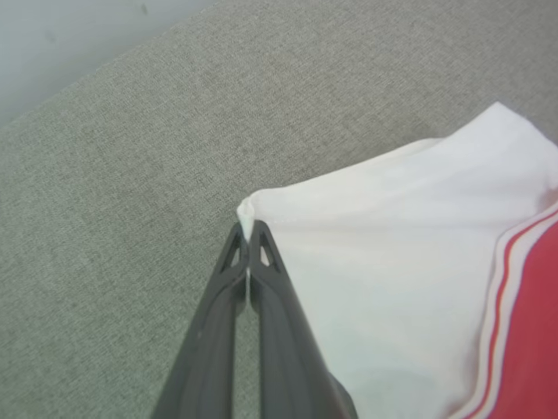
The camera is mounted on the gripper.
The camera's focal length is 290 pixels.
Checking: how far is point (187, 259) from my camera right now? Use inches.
5.0

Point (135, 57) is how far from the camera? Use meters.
0.159

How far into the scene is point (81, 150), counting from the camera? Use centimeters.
13.5

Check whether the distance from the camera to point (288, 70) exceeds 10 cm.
Yes.

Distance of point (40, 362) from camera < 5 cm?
No.

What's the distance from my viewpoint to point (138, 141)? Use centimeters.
14.1

